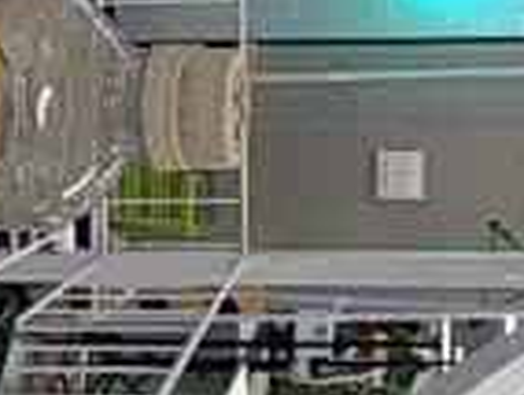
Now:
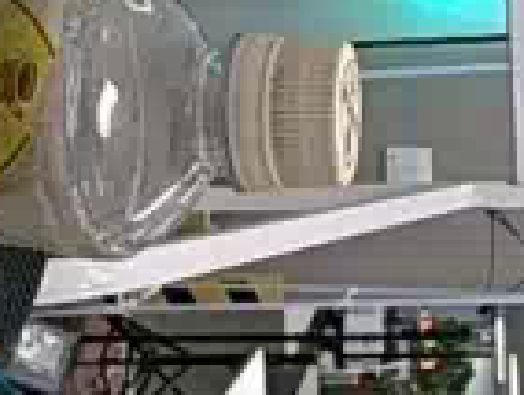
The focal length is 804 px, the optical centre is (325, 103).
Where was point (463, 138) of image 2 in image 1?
[459, 143]
